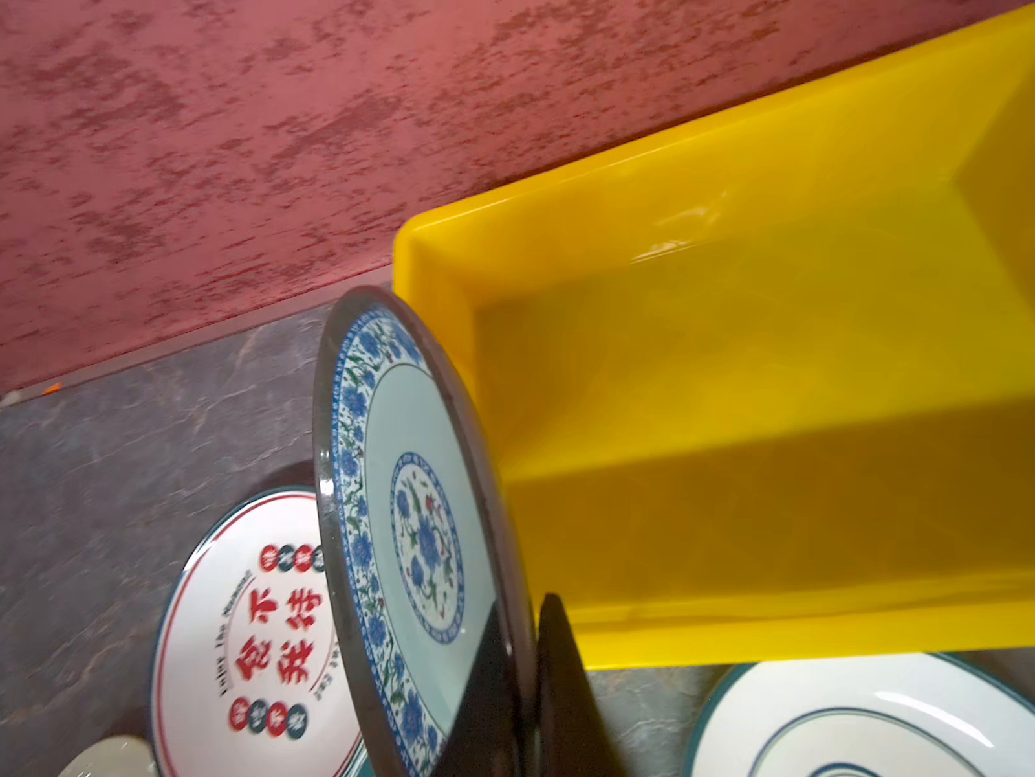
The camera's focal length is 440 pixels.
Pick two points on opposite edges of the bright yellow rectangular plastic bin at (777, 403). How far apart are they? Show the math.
True size ~ 24.8 cm
Edges: (765, 97), (796, 659)
Size in the image = sqrt((796 - 765)**2 + (659 - 97)**2) = 563 px
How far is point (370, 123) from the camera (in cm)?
30.8
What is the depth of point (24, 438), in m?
0.503
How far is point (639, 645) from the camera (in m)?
0.168
